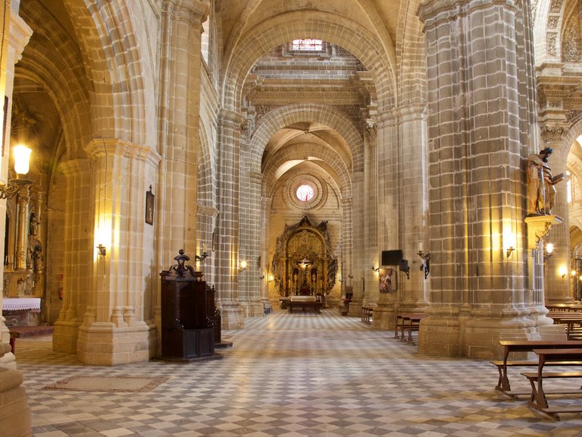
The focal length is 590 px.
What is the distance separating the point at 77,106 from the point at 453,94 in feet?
28.6

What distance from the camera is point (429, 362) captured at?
455 inches

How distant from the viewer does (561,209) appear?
25.0 m

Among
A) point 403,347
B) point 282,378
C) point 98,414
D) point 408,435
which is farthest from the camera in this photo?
point 403,347

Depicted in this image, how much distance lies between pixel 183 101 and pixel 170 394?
24.7 ft

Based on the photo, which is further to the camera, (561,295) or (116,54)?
(561,295)

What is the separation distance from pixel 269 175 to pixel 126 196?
30.3 meters

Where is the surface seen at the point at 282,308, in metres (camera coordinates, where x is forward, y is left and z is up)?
(42.63, 0.62, -6.51)

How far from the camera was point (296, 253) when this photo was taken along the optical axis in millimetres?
48132

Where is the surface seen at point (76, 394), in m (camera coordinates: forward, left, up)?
(8.35, 3.01, -2.48)

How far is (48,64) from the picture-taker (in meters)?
14.1

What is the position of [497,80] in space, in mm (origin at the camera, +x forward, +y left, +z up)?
(12251, -4349, 2912)

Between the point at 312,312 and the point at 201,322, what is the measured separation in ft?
79.7

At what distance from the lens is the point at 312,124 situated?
1421 inches

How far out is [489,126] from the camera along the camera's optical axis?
12225mm

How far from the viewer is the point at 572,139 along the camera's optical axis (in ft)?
87.1

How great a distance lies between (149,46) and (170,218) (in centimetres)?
379

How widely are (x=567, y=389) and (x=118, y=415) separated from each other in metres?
6.14

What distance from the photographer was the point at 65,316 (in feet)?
44.9

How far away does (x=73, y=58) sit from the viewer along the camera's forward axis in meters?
13.6

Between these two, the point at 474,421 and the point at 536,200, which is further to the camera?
the point at 536,200

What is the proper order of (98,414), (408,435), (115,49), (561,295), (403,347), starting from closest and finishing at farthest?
(408,435) < (98,414) < (115,49) < (403,347) < (561,295)

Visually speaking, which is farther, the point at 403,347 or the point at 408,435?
the point at 403,347
